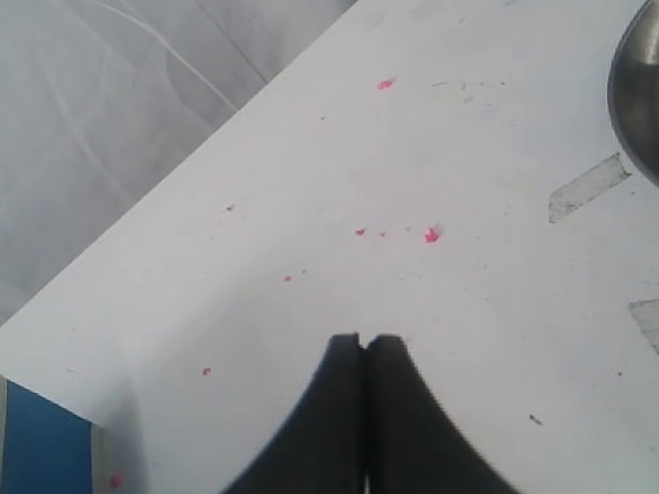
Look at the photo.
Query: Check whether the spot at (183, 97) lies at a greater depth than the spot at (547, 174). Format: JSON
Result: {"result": true}
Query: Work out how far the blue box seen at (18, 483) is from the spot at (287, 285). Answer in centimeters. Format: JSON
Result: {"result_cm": 19.3}
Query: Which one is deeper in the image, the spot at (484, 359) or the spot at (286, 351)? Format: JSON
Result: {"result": "spot at (286, 351)"}
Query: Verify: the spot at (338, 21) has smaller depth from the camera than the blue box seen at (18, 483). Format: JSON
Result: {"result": false}
